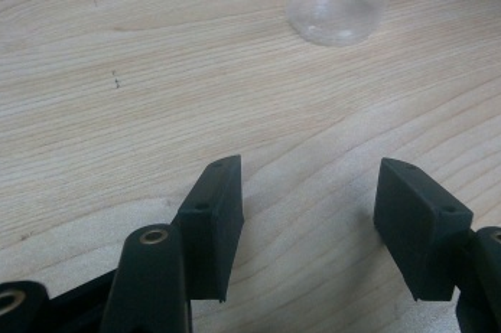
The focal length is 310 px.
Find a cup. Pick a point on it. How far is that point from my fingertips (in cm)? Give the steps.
Where the fingertips would meet: at (309, 178), depth ≈ 11.2 cm
Cup: at (334, 18), depth ≈ 16.3 cm
Ahead = object depth - fingertip depth = 16.3 - 11.2 = 5.1 cm
Right of the fingertips ≈ 1.8 cm
Down from the fingertips ≈ -8.3 cm
Total distance = sqrt(ahead^2 + right^2 + down^2) = sqrt(5.1^2 + 1.8^2 + (-8.3)^2) = 9.9 cm
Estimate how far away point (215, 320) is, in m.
0.094
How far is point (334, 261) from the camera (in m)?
0.102
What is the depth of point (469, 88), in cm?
14.0
